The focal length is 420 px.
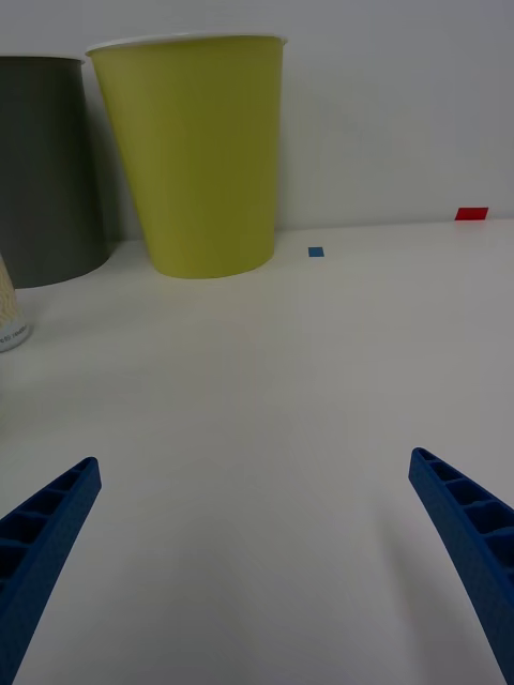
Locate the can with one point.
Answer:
[10, 315]

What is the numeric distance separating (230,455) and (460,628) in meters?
0.14

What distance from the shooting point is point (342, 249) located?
544 mm

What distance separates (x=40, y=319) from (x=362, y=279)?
0.34 meters

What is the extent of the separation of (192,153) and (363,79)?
27.6 centimetres

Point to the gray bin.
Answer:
(42, 172)

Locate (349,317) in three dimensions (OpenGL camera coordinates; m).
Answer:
(0.087, 0.024, -0.387)

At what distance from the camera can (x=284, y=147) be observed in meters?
0.57

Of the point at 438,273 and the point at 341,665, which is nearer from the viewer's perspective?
the point at 341,665

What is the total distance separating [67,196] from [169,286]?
0.520 feet

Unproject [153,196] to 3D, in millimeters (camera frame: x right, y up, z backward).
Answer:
(-109, 157, -447)

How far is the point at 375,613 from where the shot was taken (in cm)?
16.9

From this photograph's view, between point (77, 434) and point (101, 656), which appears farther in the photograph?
point (77, 434)

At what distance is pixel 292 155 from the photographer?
0.58 m

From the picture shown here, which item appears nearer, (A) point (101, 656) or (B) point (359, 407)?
(A) point (101, 656)

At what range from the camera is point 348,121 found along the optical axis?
556 mm

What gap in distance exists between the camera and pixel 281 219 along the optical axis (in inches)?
24.74

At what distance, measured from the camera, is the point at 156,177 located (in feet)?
1.41

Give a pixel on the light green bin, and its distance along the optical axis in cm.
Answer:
(198, 150), 41.0 cm

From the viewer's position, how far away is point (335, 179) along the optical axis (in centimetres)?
59.7
